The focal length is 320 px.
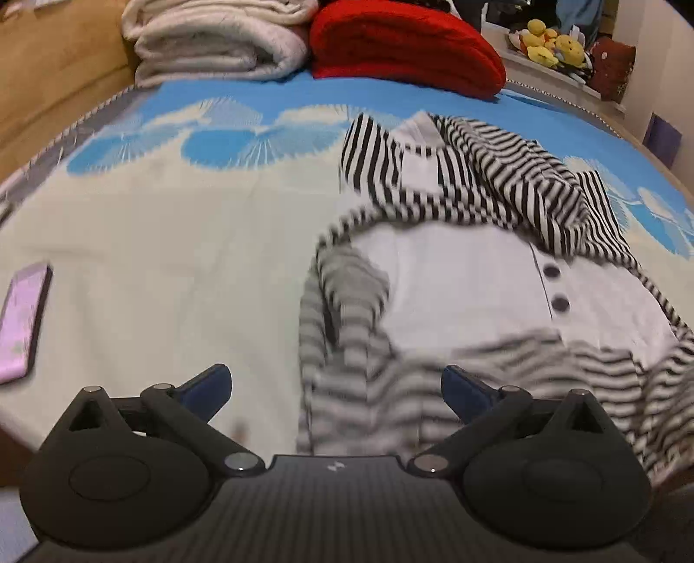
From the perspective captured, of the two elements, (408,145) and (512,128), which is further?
(512,128)

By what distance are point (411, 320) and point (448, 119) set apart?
381 mm

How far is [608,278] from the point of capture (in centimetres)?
32.2

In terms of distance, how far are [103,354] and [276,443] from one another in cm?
17.6

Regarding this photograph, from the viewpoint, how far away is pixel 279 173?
0.41m

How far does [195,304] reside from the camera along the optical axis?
0.882 feet

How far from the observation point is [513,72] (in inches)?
41.21

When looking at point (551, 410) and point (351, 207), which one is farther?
point (351, 207)

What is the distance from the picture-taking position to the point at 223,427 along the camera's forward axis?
204 mm

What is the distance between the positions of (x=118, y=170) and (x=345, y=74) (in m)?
0.66

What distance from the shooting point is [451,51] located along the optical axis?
0.67 metres

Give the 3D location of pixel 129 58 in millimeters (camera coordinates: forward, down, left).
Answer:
(694, -768, 706)

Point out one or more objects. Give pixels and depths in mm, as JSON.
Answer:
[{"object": "striped black-and-white shirt", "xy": [469, 269], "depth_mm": 315}, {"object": "bed", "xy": [174, 260], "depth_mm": 301}]

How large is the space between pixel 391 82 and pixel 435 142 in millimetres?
479

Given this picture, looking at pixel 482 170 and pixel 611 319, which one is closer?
pixel 611 319

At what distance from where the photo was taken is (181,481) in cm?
4.8

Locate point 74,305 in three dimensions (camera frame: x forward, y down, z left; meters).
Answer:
(0.256, 0.021, 0.283)

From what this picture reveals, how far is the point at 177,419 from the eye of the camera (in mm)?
72
